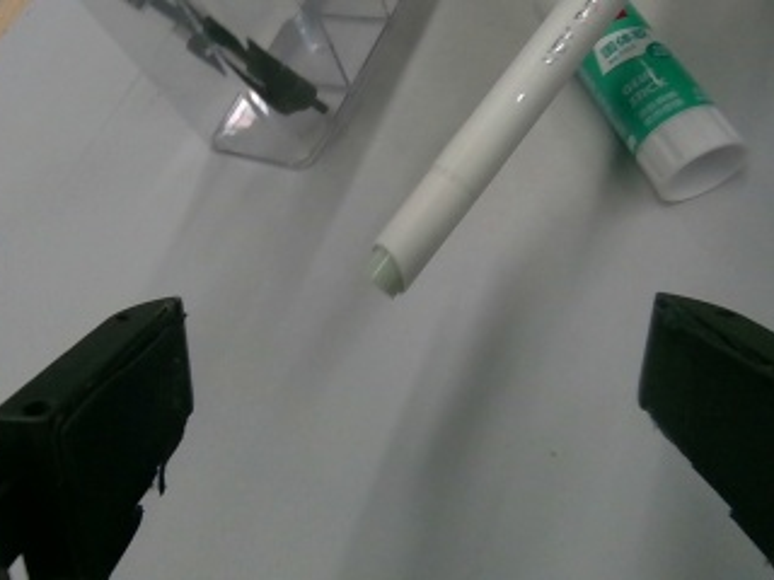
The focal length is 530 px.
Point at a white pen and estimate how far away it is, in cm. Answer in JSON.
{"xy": [489, 134], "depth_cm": 11.4}
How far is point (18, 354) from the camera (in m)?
0.226
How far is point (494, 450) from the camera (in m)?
0.151
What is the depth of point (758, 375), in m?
0.061
